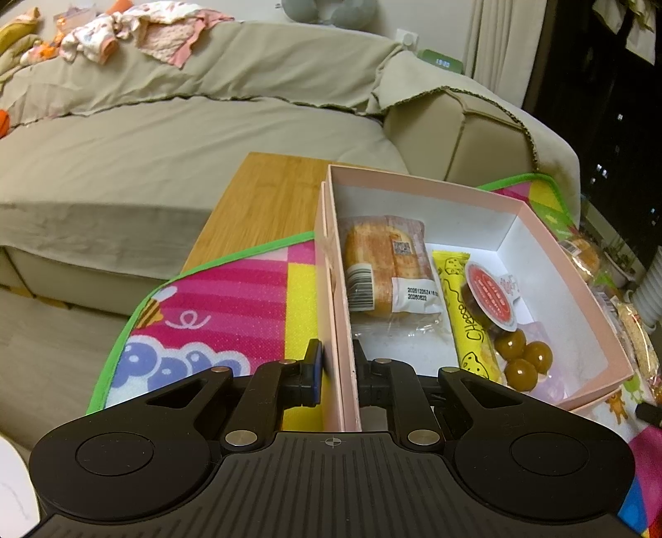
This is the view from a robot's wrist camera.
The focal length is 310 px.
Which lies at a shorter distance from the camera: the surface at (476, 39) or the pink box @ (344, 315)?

The pink box @ (344, 315)

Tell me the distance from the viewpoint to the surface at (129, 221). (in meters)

0.446 m

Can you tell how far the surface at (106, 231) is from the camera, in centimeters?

45.6 cm

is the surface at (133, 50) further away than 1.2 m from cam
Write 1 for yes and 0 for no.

0

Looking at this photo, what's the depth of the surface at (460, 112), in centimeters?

37.7 cm

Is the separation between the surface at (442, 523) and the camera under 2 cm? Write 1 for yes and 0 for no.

0

